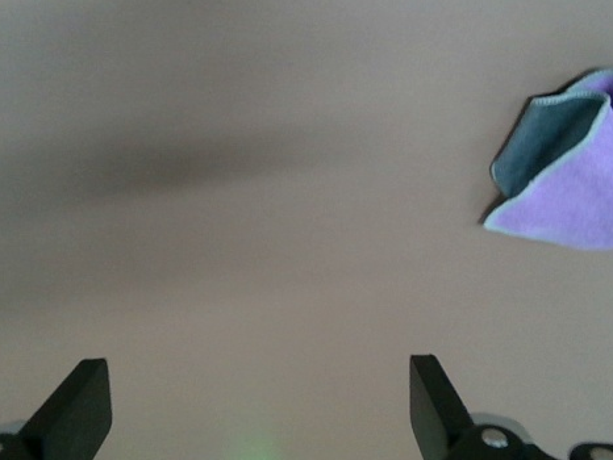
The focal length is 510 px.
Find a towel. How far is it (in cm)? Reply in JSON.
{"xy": [589, 176], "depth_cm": 38.1}
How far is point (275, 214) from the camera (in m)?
0.425
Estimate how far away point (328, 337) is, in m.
0.488
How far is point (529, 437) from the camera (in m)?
0.578
